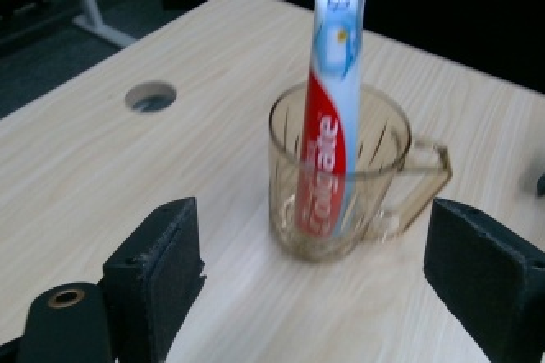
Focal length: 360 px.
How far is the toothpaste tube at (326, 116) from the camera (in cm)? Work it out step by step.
Actual size ≈ 2.6 cm
Endpoints: (306, 115), (356, 119)
Size in the image = √((356 - 306)² + (119 - 115)²) = 50 px
Depth = focal length · actual size / size in the image = 360 · 2.6 / 50 = 18.7 cm
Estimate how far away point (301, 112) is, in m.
0.220
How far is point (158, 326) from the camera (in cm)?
7.2
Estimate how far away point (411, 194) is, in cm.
26.4
